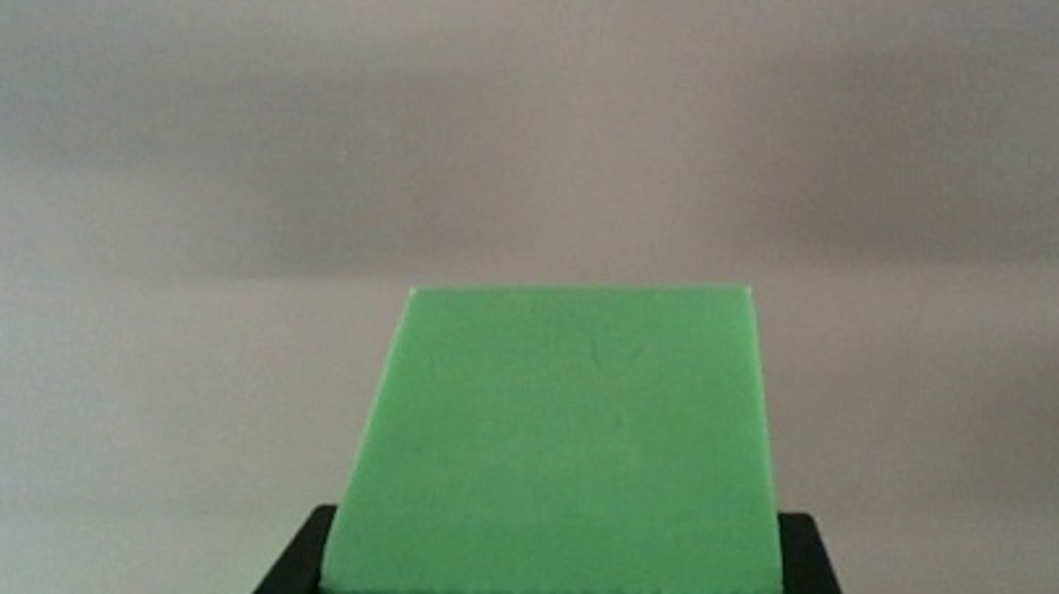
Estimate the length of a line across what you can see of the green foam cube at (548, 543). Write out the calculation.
Real size ~ 6.0 cm
Edge pixels: (327, 543), (778, 543)
Size in the image = 778 - 327 = 451 px
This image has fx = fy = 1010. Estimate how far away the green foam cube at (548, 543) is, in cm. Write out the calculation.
Depth = focal length * real size / size in the image = 1010 * 6.0 / 451 = 13.4 cm
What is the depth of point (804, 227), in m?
0.317
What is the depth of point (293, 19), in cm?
27.7
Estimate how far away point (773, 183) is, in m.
0.307
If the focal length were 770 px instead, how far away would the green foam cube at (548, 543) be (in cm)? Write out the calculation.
Depth = focal length * real size / size in the image = 770 * 6.0 / 451 = 10.2 cm
